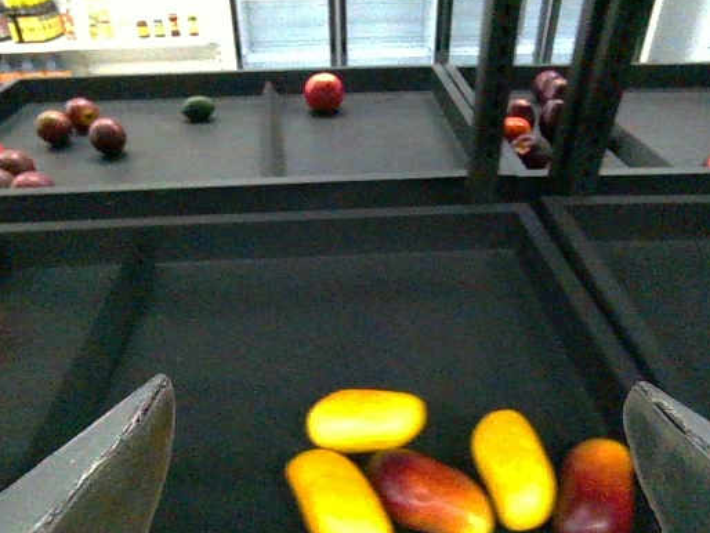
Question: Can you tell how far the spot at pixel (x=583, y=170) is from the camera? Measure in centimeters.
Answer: about 88.1 centimeters

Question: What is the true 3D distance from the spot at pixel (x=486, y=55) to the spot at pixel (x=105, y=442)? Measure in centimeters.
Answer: about 80.6 centimeters

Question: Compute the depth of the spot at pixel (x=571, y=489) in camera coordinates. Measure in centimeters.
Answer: about 48.3 centimeters

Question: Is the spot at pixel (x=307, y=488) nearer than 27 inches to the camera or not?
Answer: yes

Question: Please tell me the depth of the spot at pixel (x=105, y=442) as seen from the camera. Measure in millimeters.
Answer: about 78 millimeters

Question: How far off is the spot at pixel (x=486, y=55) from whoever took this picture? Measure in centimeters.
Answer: about 78.2 centimeters

